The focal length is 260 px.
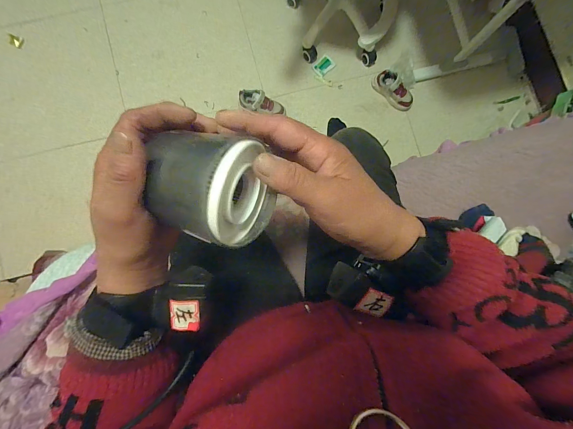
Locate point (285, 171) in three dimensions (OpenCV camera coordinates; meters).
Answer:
(0.000, -0.026, 0.156)

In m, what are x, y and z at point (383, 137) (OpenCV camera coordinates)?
(0.445, -0.351, 1.195)

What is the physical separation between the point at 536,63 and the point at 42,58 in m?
2.249

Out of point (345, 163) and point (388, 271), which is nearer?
point (345, 163)

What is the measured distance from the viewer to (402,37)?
1.228 meters

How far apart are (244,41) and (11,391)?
133.4 centimetres

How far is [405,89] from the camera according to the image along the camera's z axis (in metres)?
1.172

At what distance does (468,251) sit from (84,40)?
5.166 ft

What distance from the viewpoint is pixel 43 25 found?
1.112m

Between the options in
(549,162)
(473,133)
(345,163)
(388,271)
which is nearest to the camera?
(345,163)

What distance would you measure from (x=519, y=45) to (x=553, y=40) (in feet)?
0.398

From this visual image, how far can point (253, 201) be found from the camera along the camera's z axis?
0.621 ft

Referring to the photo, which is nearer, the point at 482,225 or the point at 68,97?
the point at 482,225

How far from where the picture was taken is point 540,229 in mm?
507

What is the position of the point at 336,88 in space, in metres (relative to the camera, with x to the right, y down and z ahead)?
(0.230, -0.579, 1.200)

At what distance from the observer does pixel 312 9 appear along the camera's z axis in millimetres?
1151

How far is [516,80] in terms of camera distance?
4.259 ft

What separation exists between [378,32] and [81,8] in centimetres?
129.8

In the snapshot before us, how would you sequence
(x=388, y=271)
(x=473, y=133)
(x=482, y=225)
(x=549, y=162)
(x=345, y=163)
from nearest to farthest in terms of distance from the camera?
1. (x=345, y=163)
2. (x=388, y=271)
3. (x=482, y=225)
4. (x=549, y=162)
5. (x=473, y=133)

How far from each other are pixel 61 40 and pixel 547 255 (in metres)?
1.750

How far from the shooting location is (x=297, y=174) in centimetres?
15.7

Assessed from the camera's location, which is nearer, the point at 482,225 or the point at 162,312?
the point at 162,312

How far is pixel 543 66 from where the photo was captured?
1.216 metres
